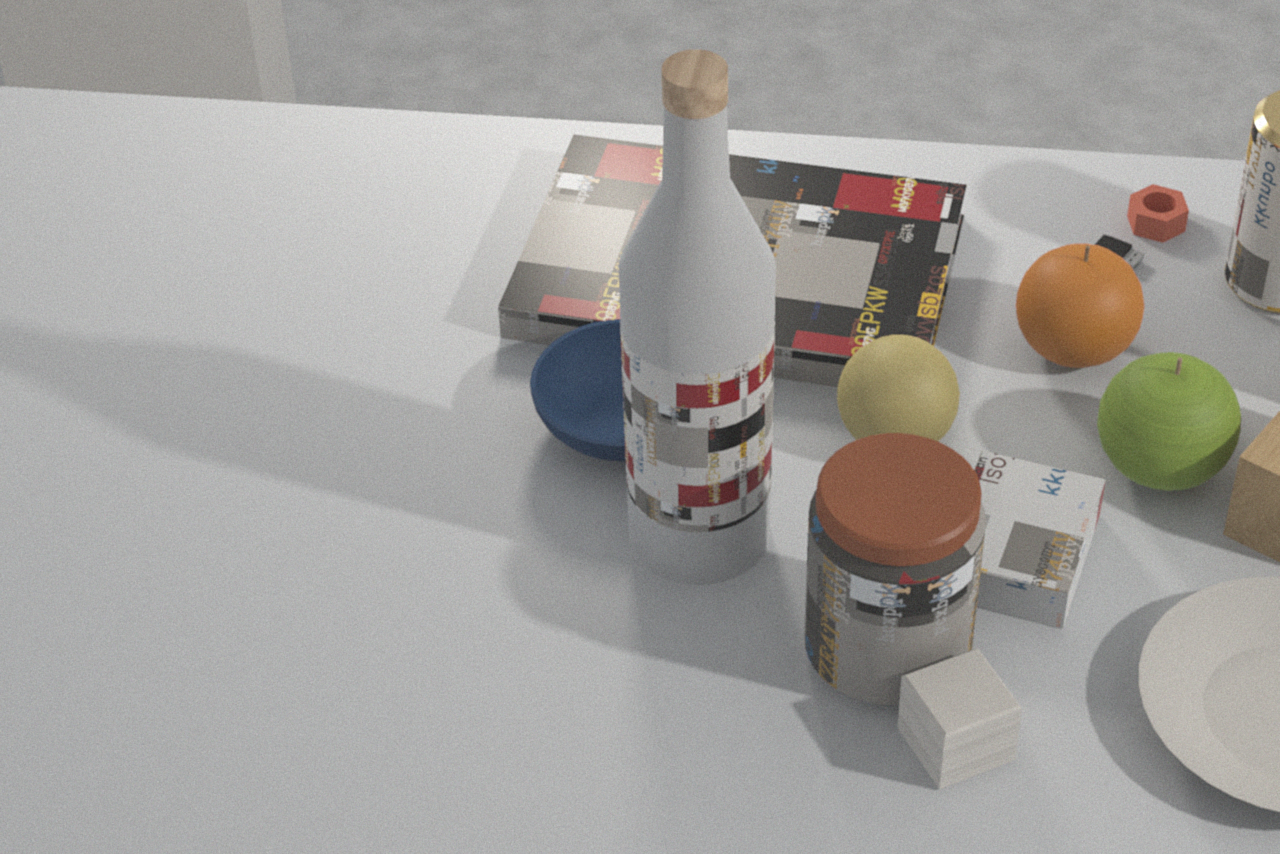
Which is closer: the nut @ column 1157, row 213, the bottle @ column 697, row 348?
bottle
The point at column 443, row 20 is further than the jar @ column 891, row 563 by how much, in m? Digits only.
2.2
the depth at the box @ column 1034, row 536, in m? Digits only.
1.2
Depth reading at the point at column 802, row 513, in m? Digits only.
1.3
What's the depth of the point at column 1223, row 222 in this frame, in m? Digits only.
1.4
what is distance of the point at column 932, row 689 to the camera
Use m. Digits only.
1.1
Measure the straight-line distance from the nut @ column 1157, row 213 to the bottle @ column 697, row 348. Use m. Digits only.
0.4
